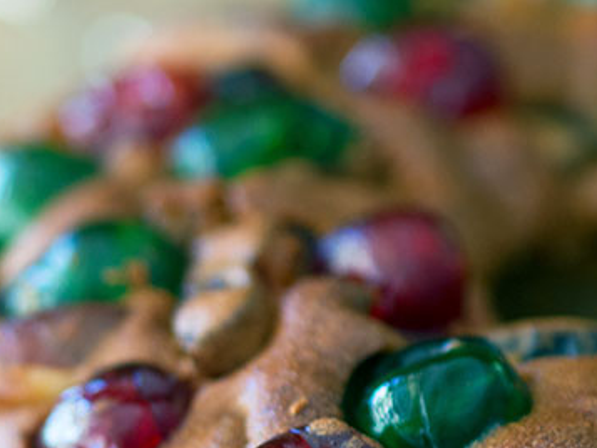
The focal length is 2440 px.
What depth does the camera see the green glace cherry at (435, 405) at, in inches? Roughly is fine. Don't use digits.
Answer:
Ten inches
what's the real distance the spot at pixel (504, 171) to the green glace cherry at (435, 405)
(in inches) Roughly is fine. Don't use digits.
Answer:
Three inches
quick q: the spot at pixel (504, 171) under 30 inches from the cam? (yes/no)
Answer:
Yes
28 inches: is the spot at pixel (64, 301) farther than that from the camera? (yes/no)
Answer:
No
